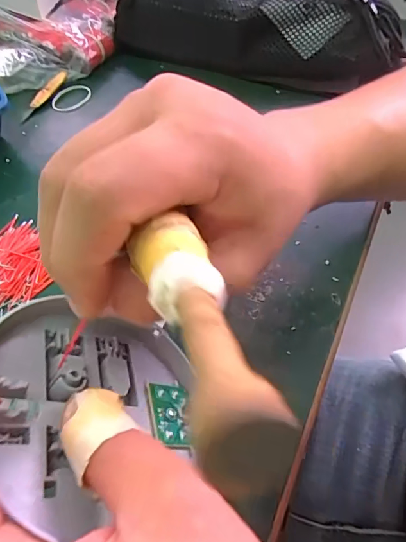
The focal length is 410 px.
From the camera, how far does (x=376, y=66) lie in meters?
0.39

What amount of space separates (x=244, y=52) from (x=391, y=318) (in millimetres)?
972

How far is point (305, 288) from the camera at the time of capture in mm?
285

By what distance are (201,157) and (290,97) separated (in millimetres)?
325

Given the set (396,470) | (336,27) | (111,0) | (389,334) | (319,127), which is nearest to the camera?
(319,127)

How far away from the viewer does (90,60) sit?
42.9 cm

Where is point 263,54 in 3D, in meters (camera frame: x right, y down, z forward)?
(0.058, -0.208, 0.398)

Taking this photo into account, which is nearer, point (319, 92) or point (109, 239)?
point (109, 239)

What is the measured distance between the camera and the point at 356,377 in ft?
1.37

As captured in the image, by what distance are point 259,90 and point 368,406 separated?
1.051ft

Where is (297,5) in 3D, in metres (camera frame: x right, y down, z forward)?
(0.086, -0.243, 0.378)

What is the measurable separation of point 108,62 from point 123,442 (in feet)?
1.41

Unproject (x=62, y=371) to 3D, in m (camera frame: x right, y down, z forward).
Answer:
(-0.058, 0.041, 0.169)

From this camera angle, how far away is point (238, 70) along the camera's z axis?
1.380 feet

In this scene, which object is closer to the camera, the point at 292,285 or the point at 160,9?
the point at 292,285

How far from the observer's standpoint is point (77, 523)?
13.3cm

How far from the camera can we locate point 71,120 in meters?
0.41

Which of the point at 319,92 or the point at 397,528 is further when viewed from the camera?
the point at 319,92

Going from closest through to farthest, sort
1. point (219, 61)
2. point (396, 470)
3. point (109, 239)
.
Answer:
point (109, 239) < point (396, 470) < point (219, 61)

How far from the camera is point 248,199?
0.14 metres

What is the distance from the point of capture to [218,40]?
40.2 centimetres

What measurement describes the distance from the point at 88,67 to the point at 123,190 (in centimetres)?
38.9

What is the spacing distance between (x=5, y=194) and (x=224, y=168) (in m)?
0.29
